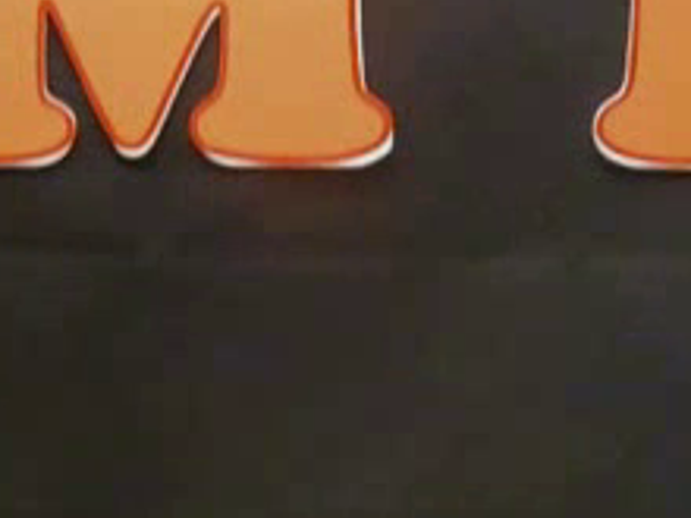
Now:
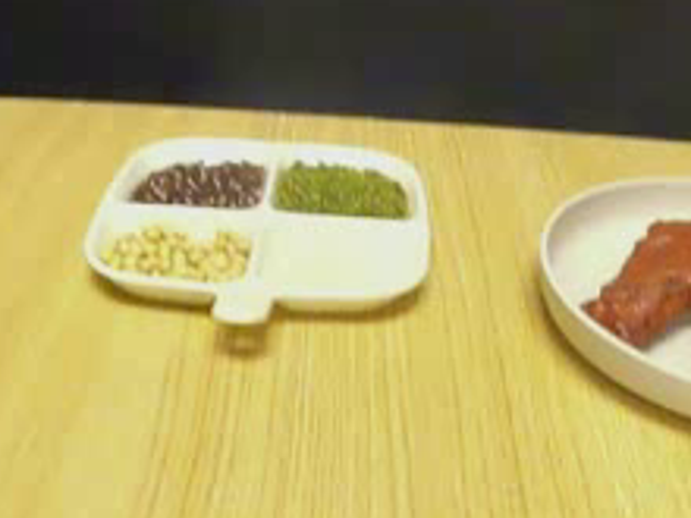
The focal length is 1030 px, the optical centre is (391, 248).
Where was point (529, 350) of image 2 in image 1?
out of view
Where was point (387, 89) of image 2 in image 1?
out of view
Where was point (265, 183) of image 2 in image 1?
out of view
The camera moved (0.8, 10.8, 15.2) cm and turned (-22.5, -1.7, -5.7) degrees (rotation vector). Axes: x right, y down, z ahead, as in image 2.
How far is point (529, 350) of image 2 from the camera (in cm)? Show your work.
In image 1: out of view, so can't triangulate
Depth ~ 44.3 cm
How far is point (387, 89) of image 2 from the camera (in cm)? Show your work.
In image 1: out of view, so can't triangulate
Depth ~ 72.8 cm
